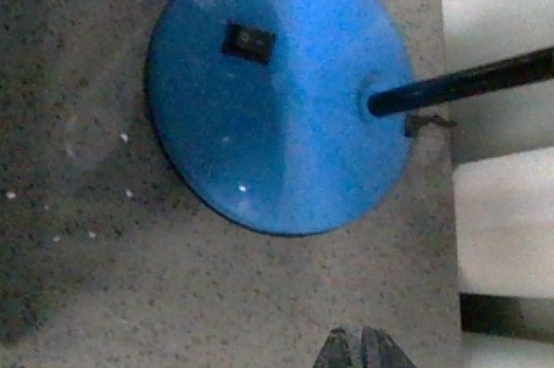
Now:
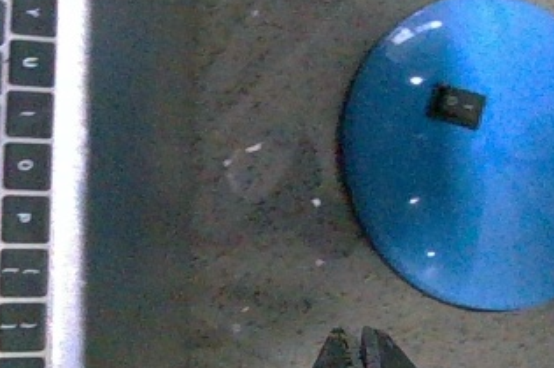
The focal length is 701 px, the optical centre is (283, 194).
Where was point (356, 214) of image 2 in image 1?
[165, 149]
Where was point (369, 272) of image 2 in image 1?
[177, 202]
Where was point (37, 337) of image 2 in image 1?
out of view
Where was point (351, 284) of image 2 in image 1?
[161, 214]
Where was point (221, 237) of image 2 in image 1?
[30, 170]
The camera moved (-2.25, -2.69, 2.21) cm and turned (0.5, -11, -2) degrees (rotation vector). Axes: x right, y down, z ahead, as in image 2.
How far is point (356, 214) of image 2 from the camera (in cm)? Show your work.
In image 1: (165, 149)
Lens distortion: small
With the camera's turn undone = (165, 149) rotated by (-0.5, 11, 2) degrees = (302, 154)
Disparity in y = 154 - 214 = -60 px
Pixels from centre = 154 - 194 = -40 px
Depth = (focal length · move down - pixels from centre · move ahead) / disparity = (701 · (-2.69) - (-40) · 2.21) / (-60) = (-1885.69 - (-88.4)) / (-60) = -1797.29 / (-60) = 30.0 cm
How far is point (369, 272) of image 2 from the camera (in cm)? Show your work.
In image 1: (177, 202)
Lens distortion: small
With the camera's turn undone = (177, 202) rotated by (-0.5, 11, 2) degrees = (312, 207)
Disparity in y = 207 - 272 = -65 px
Pixels from centre = 207 - 194 = 13 px
Depth = (focal length · move down - pixels from centre · move ahead) / disparity = (701 · (-2.69) - 13 · 2.21) / (-65) = (-1885.69 - 28.73) / (-65) = -1914.42 / (-65) = 29.5 cm
